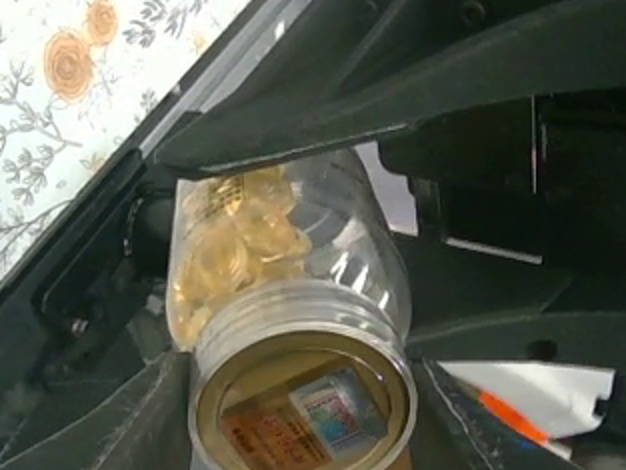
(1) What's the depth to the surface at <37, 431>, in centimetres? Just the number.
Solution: 45.5
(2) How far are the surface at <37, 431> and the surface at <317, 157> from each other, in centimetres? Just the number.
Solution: 35.3
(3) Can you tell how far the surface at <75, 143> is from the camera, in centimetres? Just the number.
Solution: 46.9
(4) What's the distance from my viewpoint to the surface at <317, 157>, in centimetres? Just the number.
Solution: 17.2
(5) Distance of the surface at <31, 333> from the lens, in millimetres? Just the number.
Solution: 447
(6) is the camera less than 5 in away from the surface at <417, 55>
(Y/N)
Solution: N.
